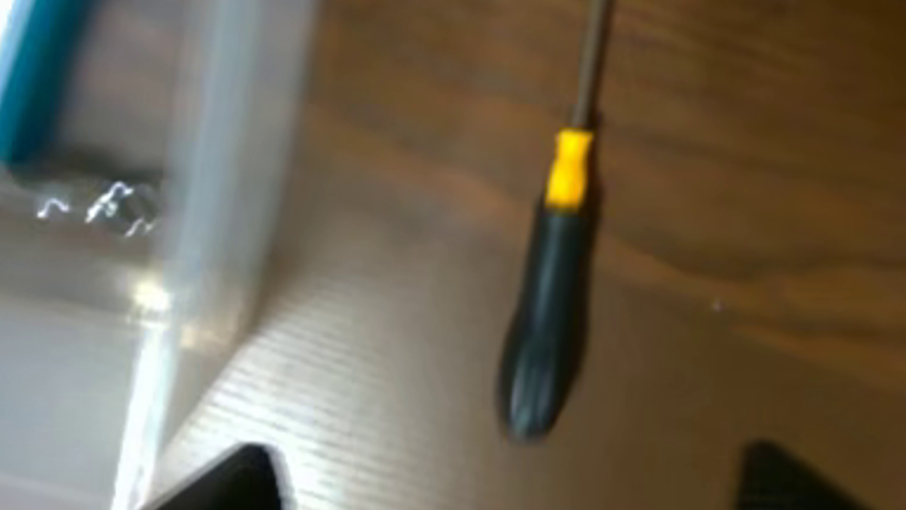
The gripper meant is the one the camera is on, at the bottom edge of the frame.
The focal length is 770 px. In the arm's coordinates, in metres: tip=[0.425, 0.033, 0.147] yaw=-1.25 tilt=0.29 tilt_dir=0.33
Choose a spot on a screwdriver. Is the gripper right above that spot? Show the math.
Screwdriver: pixel (546, 331)
Going straight down, the gripper lands at: (499, 260)
Offset right in the image ≈ 0.015 m
Offset up in the image ≈ -0.020 m
Image right, in the arm's axes = (cos(yaw), sin(yaw)) = (cos(-1.25), sin(-1.25)) = (0.315, -0.949)
Image up, in the arm's axes = (-sin(yaw), cos(yaw)) = (0.949, 0.315)
Move = offset right × image right + offset up × image up = 0.015 × (0.315, -0.949) + (-0.020) × (0.949, 0.315) = (-0.014, -0.021) m
Target = tip + move = (0.425, 0.033) + (-0.014, -0.021) = (0.411, 0.012) m
Length of the move = √((-0.014)² + (-0.021)²) = 0.025 m
Lined up (within 0.02 m)? 0.025 ≥ 0.02, so no
